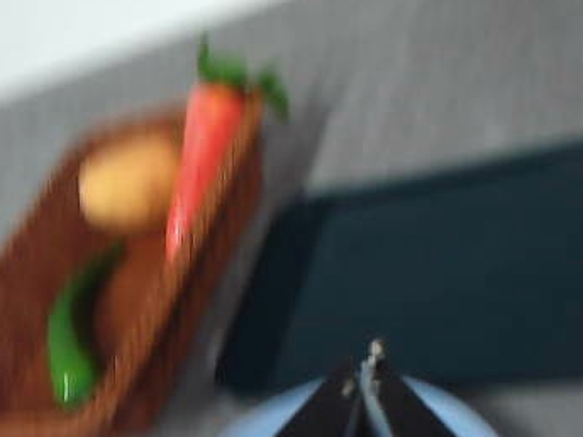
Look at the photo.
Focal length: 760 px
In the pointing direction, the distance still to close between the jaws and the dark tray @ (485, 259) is 261 millimeters.
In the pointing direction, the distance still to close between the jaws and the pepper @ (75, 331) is 318 millimeters.
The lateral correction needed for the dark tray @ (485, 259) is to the right.
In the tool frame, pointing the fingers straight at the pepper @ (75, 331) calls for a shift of 182 millimeters to the left and 164 millimeters down.
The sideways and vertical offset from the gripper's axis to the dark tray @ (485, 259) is 67 millimeters to the right and 90 millimeters down.
